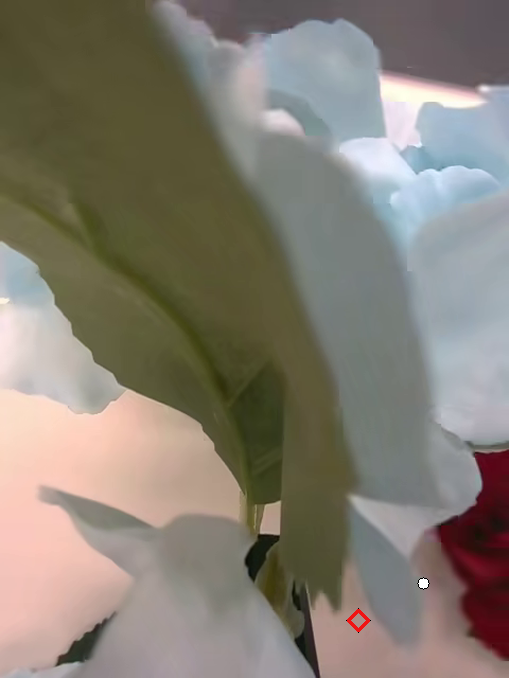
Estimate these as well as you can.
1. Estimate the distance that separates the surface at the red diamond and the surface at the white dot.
37 millimetres.
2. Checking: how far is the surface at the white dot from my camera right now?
200 millimetres.
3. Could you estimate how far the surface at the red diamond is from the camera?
191 millimetres.
